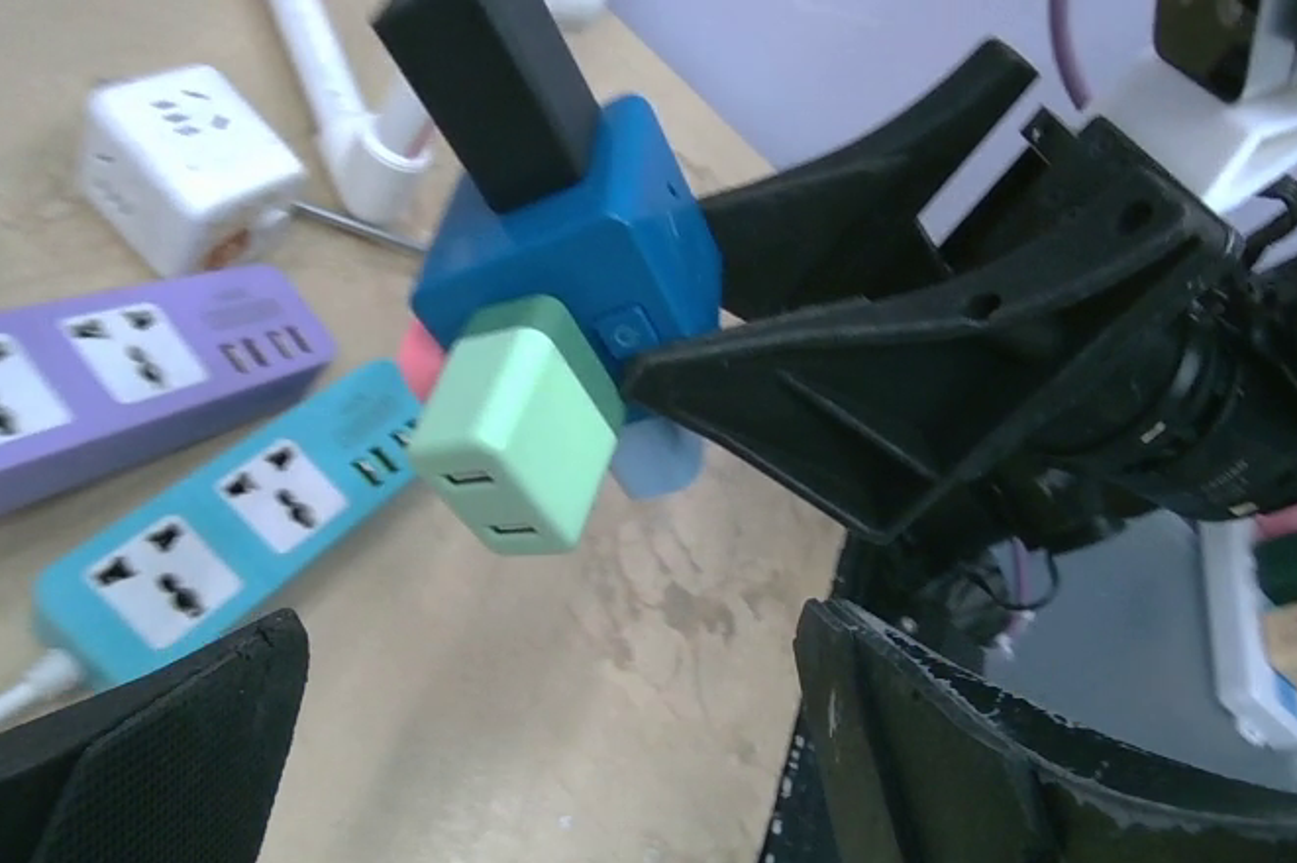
**Question:** Jaw opening for the green plug? Report lengths in cm. Tell me briefly.
**Answer:** About 4.3 cm, judging by the image.

**Question:** How far is the green plug from me, looking through this camera? Report lengths in cm. Tell me briefly.
**Answer:** Looks like 16.9 cm.

**Question:** Taking depth into account, what's the distance between the purple power strip near (x=59, y=393) and the green plug near (x=517, y=436)? Report lengths in cm. Tell me briefly.
**Answer:** It comes to 16.9 cm.

